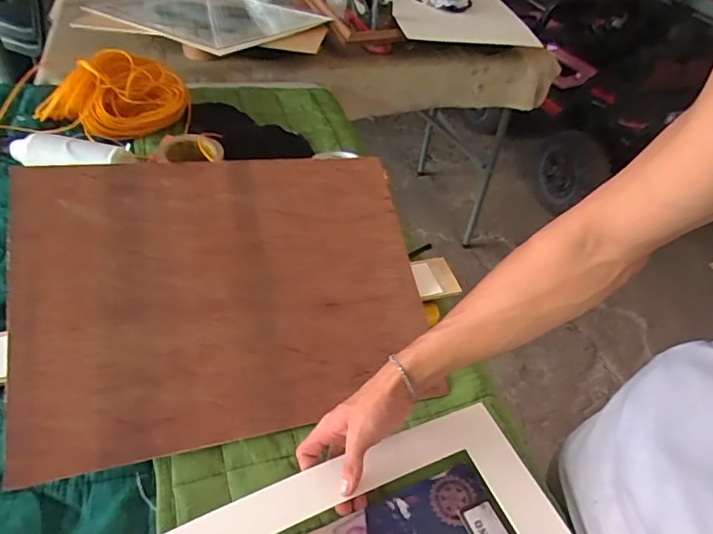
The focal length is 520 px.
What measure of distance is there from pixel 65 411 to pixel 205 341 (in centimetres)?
14.7

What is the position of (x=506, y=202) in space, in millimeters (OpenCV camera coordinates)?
(641, -274, 2182)

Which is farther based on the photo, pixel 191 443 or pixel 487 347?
pixel 191 443

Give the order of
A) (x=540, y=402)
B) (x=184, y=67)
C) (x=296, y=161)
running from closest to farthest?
(x=296, y=161) → (x=184, y=67) → (x=540, y=402)

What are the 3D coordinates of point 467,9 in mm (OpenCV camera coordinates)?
(295, -680, 1351)

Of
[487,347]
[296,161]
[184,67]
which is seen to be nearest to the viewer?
[487,347]

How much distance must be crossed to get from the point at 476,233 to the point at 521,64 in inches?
31.79

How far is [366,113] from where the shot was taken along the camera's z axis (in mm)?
1365

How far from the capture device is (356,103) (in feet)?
4.35

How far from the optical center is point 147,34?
114.0 centimetres

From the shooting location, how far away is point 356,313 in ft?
2.11

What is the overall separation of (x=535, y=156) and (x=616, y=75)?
52.0 cm

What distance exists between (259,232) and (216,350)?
161mm

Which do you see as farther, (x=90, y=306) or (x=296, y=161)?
(x=296, y=161)

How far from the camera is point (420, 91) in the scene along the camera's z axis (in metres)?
1.35

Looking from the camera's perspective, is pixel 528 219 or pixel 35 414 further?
pixel 528 219

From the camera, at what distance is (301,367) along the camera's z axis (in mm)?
596

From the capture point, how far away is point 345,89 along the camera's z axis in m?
1.27

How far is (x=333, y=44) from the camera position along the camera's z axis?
1.21 meters

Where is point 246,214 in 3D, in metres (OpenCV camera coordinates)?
(-0.140, -0.067, 0.665)

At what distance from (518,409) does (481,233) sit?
2.657 ft

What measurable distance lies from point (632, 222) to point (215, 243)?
461 mm

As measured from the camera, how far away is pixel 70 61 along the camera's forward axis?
1.09 meters
